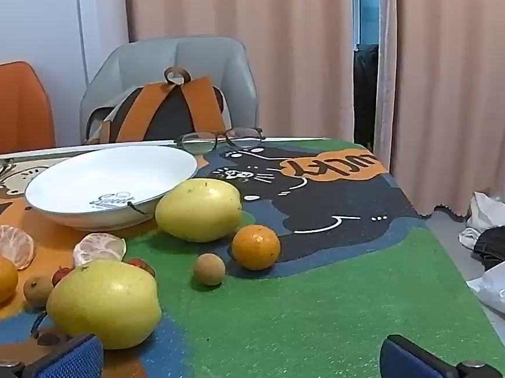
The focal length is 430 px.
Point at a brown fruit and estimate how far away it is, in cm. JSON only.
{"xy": [209, 269], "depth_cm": 34.1}
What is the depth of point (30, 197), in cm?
44.1
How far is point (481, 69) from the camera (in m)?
1.595
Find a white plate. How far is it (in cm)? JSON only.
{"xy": [112, 184], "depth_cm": 53.1}
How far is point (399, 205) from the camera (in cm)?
46.7
